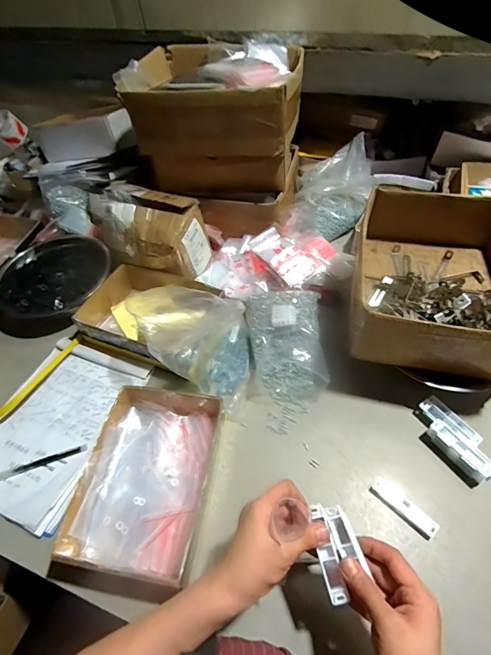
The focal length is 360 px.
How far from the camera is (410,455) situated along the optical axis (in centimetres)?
55.9

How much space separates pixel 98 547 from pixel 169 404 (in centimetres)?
21.9

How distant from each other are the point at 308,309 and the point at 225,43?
603 mm

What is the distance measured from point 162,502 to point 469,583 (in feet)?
1.38

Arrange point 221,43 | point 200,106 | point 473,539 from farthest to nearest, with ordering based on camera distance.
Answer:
point 221,43, point 200,106, point 473,539

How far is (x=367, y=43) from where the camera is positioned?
698 mm

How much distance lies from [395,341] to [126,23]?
941 mm

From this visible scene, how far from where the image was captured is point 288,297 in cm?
68.5

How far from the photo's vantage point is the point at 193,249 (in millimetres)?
749

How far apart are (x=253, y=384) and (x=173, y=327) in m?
0.18

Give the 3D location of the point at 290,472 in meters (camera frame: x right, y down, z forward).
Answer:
(0.071, 0.225, 0.557)

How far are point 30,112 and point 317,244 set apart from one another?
3.289 ft

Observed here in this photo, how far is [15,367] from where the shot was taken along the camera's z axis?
736 mm

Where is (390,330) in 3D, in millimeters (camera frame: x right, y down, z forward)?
(205, 5, 507)

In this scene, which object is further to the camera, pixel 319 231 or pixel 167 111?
pixel 319 231

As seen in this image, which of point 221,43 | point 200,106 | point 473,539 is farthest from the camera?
point 221,43

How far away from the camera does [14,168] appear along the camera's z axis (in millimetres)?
953

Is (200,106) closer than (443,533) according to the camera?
No

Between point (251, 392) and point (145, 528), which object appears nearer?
point (145, 528)

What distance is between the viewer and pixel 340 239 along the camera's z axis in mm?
868

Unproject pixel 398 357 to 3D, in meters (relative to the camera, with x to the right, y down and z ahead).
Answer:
(0.234, 0.047, 0.550)

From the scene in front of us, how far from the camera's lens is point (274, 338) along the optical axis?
64.7 cm

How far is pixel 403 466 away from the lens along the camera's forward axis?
550 mm
